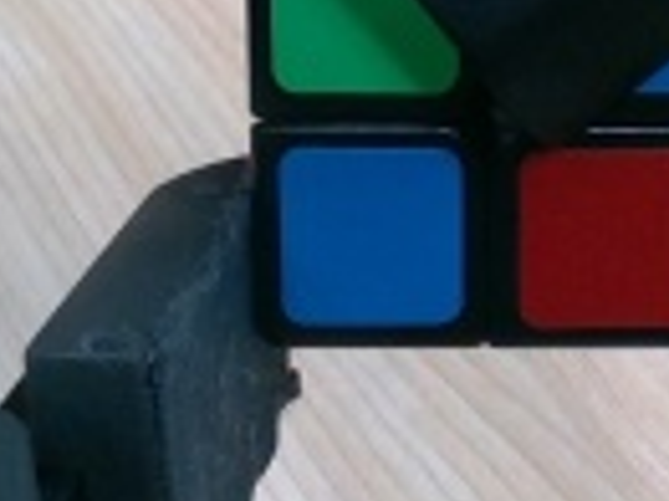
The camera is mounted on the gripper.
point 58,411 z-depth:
68 mm.
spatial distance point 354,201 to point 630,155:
21 mm.
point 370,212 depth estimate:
85 mm.
